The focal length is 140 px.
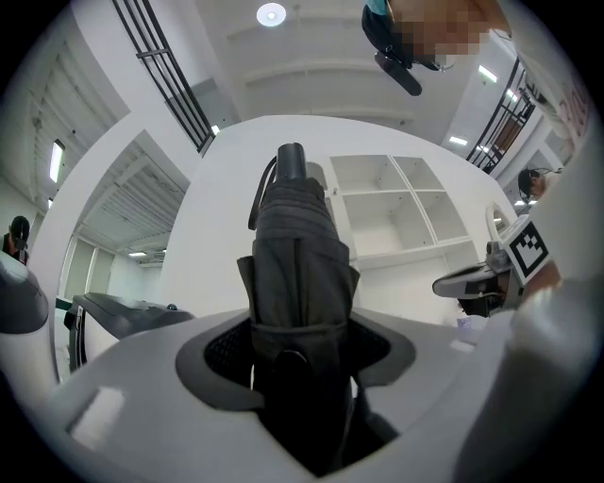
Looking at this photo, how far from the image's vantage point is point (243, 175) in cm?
121.1

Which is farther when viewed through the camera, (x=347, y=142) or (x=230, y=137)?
(x=230, y=137)

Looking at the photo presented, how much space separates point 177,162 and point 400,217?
6.817ft

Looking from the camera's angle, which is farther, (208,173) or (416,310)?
(208,173)

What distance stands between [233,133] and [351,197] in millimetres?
2141

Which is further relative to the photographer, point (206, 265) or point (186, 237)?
point (186, 237)

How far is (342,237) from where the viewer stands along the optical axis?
1.816 feet

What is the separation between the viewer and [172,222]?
222.0cm

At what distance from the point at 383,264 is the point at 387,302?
209 millimetres

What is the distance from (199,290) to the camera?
0.822 metres

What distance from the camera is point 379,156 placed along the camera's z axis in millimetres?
768

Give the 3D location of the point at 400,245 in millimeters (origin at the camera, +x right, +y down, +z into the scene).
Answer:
(616, 39, 759)

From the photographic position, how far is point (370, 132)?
1.300m

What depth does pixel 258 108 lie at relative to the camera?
3.037 m

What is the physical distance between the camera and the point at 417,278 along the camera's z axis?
670 mm

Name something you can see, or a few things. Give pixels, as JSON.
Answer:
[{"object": "umbrella", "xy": [296, 254]}]

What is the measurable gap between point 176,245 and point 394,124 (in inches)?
232.24

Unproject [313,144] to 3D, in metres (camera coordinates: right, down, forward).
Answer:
(0.146, -0.948, 1.269)
